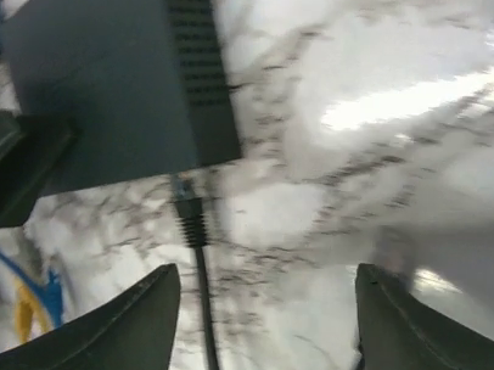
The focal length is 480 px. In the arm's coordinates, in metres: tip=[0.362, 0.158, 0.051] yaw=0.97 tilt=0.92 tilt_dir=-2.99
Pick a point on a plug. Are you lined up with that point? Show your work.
Plug: at (189, 217)
Spot straight below the gripper: (336, 247)
Offset right in the picture: about -0.065 m
Offset up in the picture: about 0.004 m
Picture right, in the arm's axes = (cos(yaw), sin(yaw)) = (cos(0.97), sin(0.97)) = (0.565, 0.825)
Picture up, in the arm's axes = (-sin(yaw), cos(yaw)) = (-0.825, 0.565)
Move = offset right * picture right + offset up * picture up = -0.065 * (0.565, 0.825) + 0.004 * (-0.825, 0.565) = (-0.040, -0.051) m
Target = tip + move = (0.362, 0.158) + (-0.040, -0.051) = (0.322, 0.107) m
Distance to move = sqrt((-0.040)^2 + (-0.051)^2) = 0.065 m
Lined up (within 0.02 m)? 0.065 >= 0.02, so no
